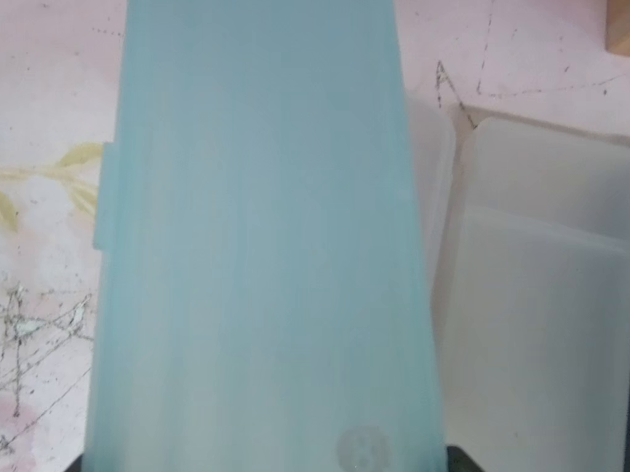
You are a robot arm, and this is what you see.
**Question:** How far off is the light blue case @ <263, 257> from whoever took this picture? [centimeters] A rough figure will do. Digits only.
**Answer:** 9

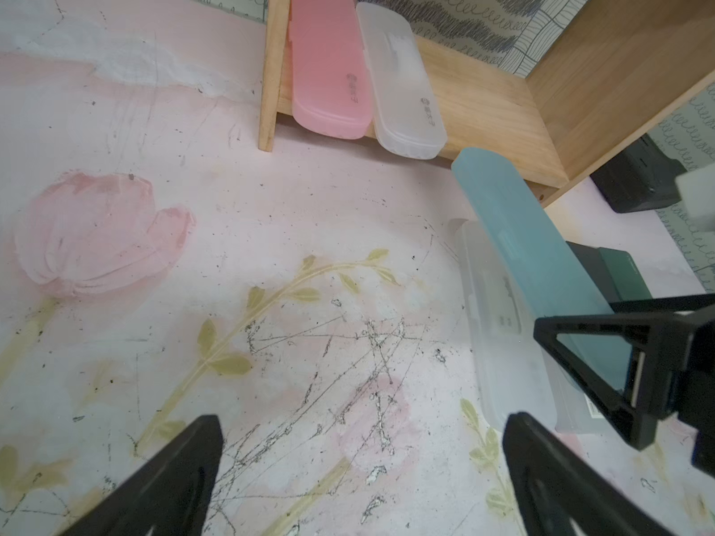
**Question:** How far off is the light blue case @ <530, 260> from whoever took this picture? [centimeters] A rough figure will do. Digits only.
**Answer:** 23

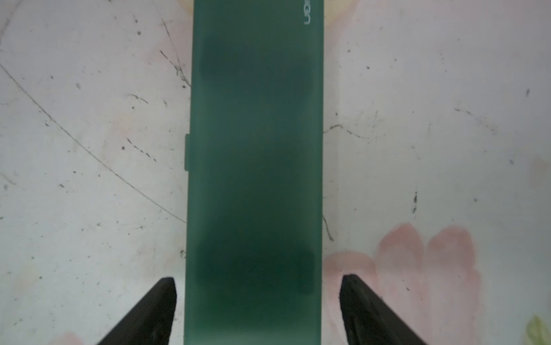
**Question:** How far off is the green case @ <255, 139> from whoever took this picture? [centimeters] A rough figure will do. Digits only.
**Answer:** 11

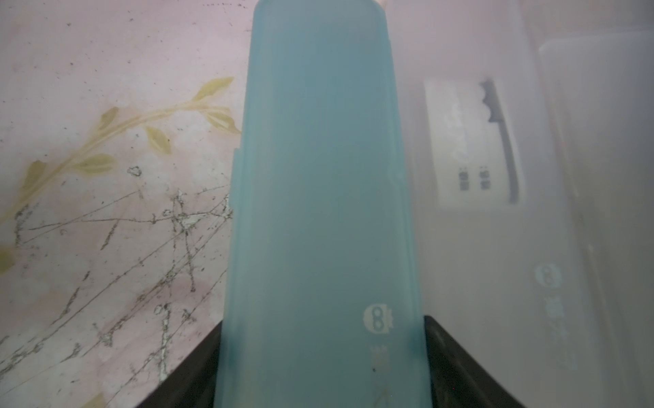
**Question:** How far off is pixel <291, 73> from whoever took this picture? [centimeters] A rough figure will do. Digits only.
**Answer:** 12

